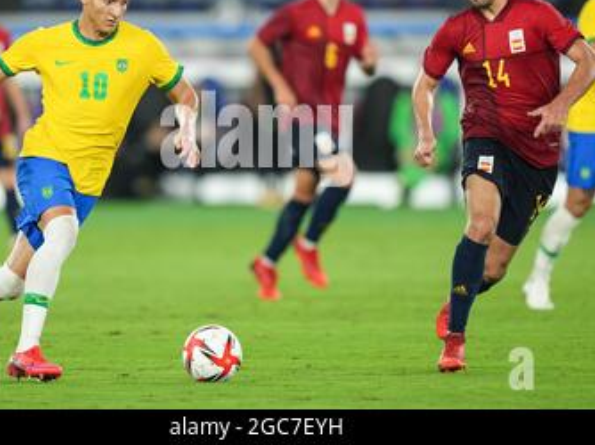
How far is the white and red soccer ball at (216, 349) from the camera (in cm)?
1748.4
